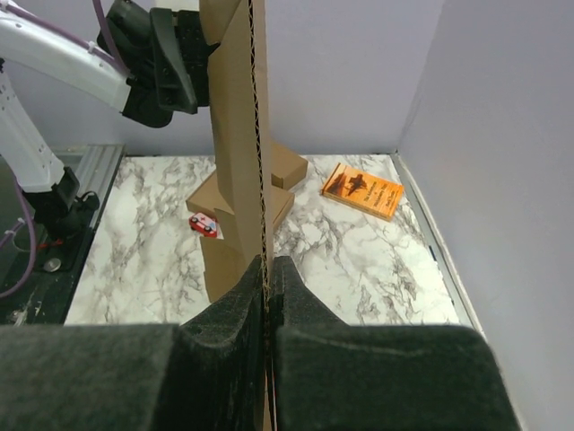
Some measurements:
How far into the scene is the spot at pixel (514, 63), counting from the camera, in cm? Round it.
approx. 56cm
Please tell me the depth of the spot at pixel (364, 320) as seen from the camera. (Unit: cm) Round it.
approx. 64cm
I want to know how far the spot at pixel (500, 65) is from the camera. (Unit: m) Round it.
approx. 0.59m
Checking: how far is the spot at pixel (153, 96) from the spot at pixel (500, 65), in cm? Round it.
approx. 56cm
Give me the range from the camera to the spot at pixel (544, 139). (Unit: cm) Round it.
approx. 50cm
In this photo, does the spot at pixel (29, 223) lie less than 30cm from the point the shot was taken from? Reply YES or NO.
NO
